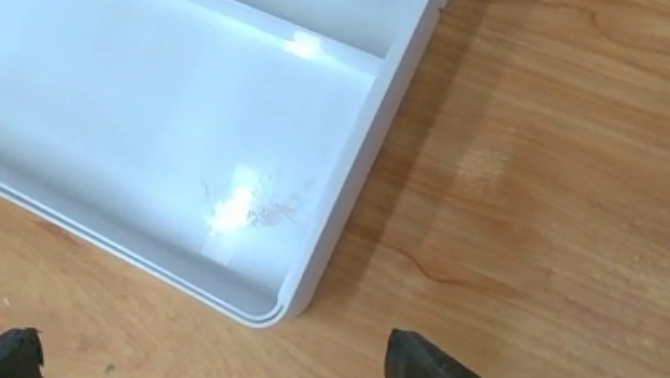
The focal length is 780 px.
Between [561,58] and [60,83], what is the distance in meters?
0.208

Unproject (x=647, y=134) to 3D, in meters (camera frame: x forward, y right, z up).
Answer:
(0.296, 0.111, 0.019)

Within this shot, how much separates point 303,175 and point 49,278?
12.4cm

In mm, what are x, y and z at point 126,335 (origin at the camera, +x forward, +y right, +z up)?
(324, -90, -64)

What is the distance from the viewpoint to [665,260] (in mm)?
292

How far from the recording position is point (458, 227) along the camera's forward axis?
0.305 m

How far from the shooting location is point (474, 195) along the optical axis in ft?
0.999

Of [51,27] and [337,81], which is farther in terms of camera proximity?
[51,27]

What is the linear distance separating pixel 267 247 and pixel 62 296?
0.321 feet

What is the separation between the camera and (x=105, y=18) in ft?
1.101

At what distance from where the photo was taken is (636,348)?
29.0cm

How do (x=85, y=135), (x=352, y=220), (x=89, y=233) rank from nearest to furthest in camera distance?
(x=89, y=233) < (x=352, y=220) < (x=85, y=135)

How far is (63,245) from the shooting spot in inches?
13.08

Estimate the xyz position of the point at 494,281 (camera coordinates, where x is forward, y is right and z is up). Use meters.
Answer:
(0.301, 0.059, -0.036)

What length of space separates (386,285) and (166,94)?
0.122m

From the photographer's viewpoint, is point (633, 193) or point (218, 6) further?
point (218, 6)

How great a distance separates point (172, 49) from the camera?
0.328m

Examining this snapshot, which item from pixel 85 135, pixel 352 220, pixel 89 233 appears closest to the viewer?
pixel 89 233

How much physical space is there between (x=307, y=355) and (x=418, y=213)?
72mm

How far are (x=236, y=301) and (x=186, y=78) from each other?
100 millimetres

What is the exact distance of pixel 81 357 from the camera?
1.072ft

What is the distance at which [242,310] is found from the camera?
0.275 metres

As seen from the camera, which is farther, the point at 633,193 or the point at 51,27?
the point at 51,27
